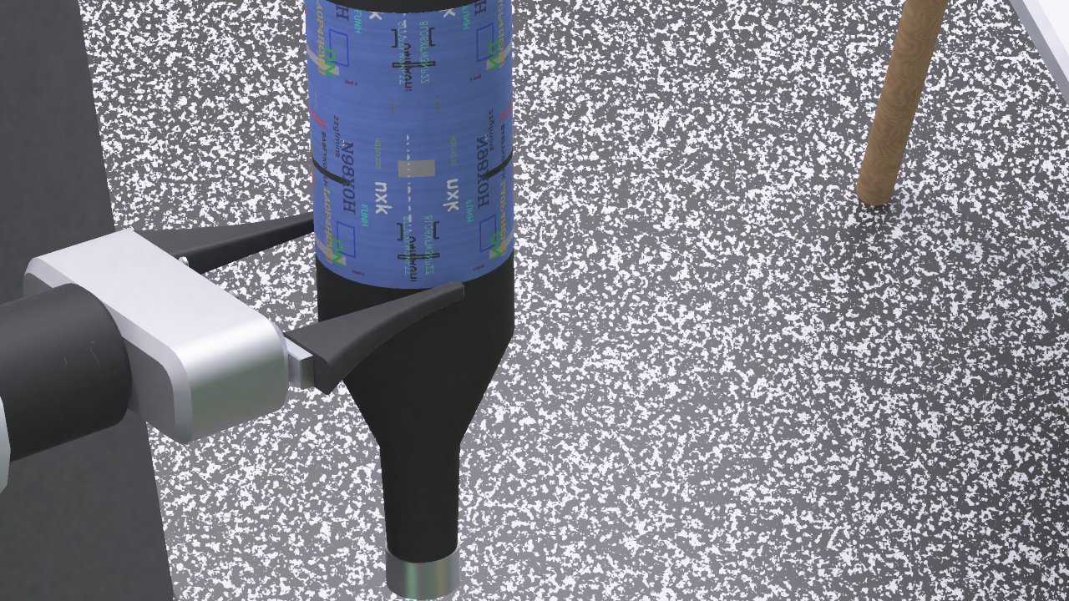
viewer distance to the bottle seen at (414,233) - 1.2 m
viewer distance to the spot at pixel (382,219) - 1.2 m
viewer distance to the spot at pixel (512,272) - 1.2 m
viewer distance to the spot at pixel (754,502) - 2.3 m
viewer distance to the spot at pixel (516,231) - 2.4 m
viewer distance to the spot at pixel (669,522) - 2.3 m
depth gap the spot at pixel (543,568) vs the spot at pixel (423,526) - 1.0 m
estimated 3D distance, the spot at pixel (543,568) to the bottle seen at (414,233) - 1.1 m
